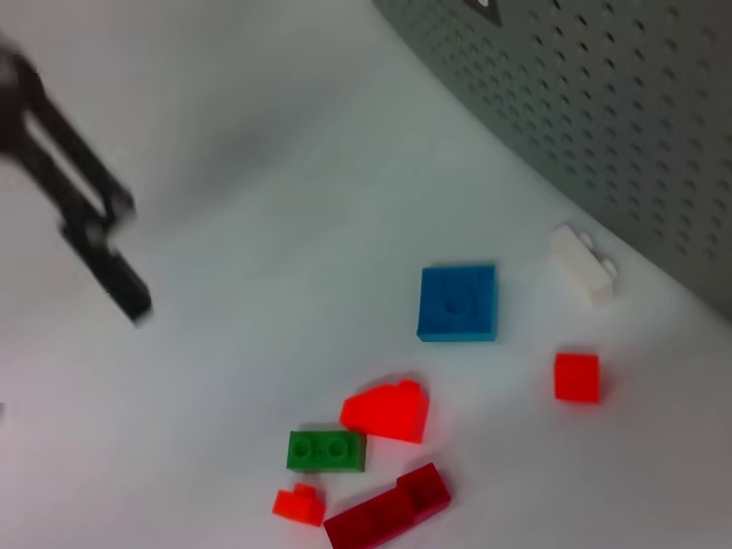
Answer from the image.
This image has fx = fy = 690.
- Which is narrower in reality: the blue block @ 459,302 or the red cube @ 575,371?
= red cube
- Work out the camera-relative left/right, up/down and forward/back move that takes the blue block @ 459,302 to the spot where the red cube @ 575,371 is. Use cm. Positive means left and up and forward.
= -4.0, -2.5, -2.9
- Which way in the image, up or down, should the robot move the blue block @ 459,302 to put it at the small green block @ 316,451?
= down
